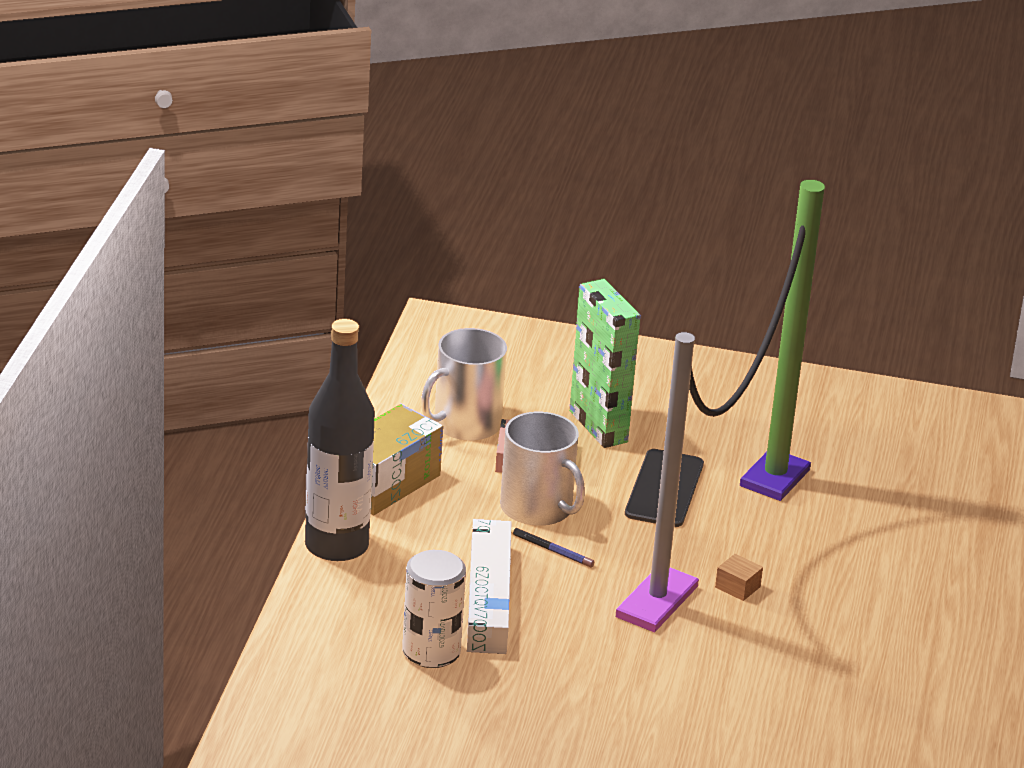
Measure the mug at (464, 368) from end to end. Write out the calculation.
Physical span ~ 13.8 cm
Endpoints: (459, 438), (467, 328)
Span in pixels = sqrt((467 - 459)**2 + (438 - 328)**2) = 110 px
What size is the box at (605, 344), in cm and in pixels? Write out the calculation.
Physical span ~ 19.9 cm
Endpoints: (597, 440), (611, 286)
Span in pixels = sqrt((611 - 597)**2 + (440 - 286)**2) = 155 px
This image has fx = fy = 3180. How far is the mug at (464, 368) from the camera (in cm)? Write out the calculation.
Distance = focal length * physical span / span in pixels = 3180 * 13.8 / 110 = 398.9 cm
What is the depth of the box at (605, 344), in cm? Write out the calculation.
Distance = focal length * physical span / span in pixels = 3180 * 19.9 / 155 = 408.3 cm
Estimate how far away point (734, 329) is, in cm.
592.6
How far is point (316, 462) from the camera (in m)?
3.66
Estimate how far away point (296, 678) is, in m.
3.53
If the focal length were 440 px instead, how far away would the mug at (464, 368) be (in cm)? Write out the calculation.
Distance = focal length * physical span / span in pixels = 440 * 13.8 / 110 = 55.2 cm
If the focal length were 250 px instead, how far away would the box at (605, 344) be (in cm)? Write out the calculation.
Distance = focal length * physical span / span in pixels = 250 * 19.9 / 155 = 32.1 cm
